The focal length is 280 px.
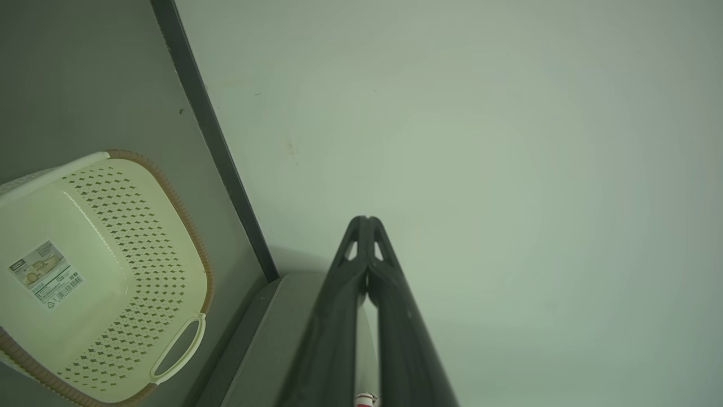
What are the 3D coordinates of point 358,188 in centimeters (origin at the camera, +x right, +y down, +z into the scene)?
(-1.2, -6.5, 68.0)

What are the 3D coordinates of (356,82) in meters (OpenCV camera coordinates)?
(-0.014, -0.271, 0.562)

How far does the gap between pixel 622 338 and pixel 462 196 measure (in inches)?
25.77

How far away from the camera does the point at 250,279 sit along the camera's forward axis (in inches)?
32.42

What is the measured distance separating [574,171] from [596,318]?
45.6 cm

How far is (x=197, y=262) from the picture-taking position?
0.445m

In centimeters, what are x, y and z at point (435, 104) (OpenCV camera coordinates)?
(14.9, -22.7, 56.6)

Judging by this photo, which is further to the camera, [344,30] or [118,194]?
[344,30]

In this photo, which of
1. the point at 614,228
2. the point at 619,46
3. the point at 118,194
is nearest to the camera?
the point at 118,194

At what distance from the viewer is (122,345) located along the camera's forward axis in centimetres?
42.4

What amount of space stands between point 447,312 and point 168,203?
2.480 feet

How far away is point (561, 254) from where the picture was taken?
2.201ft

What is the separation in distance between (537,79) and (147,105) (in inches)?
30.07

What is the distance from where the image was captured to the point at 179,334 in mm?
431

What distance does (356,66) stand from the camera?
0.547 metres

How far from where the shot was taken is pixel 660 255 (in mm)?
609

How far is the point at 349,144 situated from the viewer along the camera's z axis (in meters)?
0.627

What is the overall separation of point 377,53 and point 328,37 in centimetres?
9.9

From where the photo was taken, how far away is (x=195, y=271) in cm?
45.3

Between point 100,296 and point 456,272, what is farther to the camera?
point 456,272

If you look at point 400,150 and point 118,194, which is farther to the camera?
point 400,150

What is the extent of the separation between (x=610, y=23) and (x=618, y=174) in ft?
0.959

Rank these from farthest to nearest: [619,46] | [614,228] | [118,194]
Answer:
1. [614,228]
2. [619,46]
3. [118,194]
